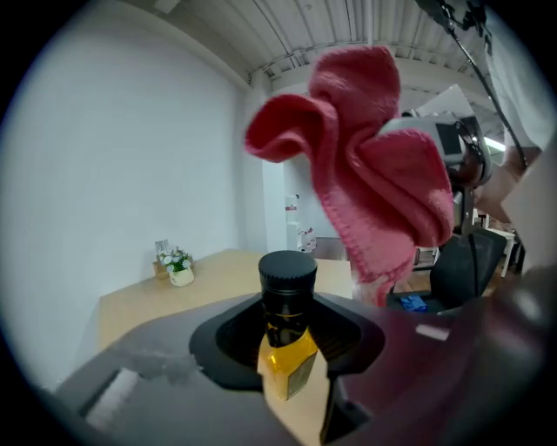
Depth reading at point (176, 273) in meters?
Answer:
0.494 metres.
Depth reading at point (249, 105) in meters?
Answer:
1.189 metres.
Depth reading at point (218, 194) in meters?
Answer:
1.041 metres.
